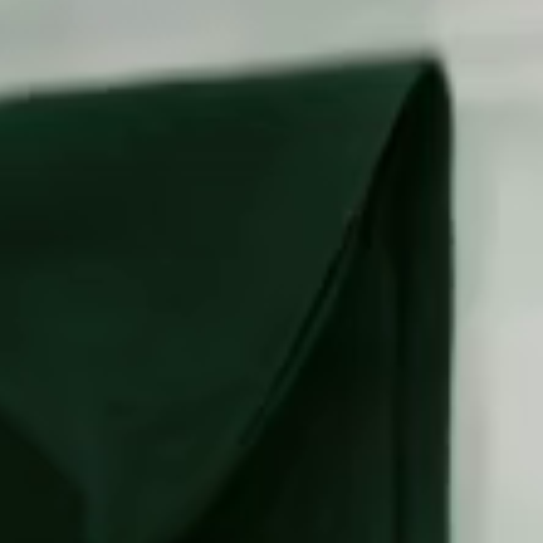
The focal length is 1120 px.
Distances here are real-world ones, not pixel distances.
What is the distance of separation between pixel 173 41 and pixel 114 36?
0.015 m

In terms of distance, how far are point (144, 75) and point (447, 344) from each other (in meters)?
0.085

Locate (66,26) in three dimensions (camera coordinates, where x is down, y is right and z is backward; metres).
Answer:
(-0.054, -0.045, -0.249)

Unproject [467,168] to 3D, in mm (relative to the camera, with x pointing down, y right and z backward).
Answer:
(-19, 36, -220)

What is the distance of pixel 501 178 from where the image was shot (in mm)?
218

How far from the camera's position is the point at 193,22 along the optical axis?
9.31 inches

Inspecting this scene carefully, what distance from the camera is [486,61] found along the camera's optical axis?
0.215 meters

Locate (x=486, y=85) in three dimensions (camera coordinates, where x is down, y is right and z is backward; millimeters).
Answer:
(-34, 39, -216)

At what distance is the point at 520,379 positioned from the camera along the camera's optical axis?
0.225 metres

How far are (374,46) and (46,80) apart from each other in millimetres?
77

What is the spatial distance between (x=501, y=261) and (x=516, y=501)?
0.160 feet

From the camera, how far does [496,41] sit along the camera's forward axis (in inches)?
8.40

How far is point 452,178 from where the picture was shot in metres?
0.221

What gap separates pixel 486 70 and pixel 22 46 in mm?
104

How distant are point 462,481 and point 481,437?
0.011m

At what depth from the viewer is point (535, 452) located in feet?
0.745

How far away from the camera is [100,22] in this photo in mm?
245

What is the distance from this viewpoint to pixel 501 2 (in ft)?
0.694
